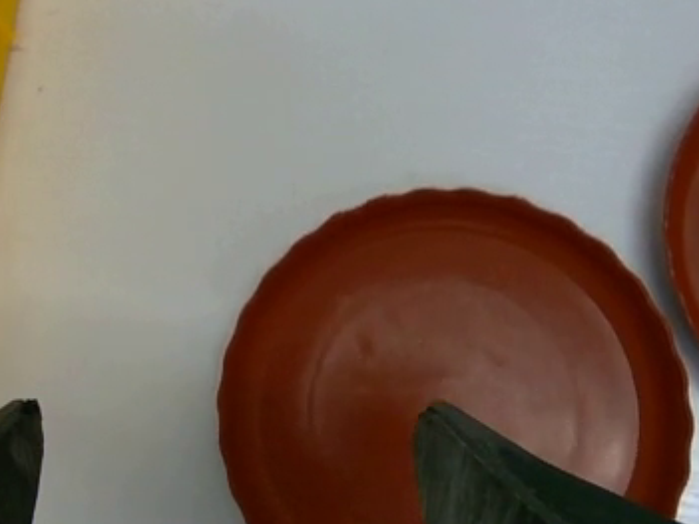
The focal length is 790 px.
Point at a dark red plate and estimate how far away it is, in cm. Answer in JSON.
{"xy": [472, 299], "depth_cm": 31.3}
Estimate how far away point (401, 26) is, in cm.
33.9
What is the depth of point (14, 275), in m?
0.357
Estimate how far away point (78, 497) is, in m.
0.335
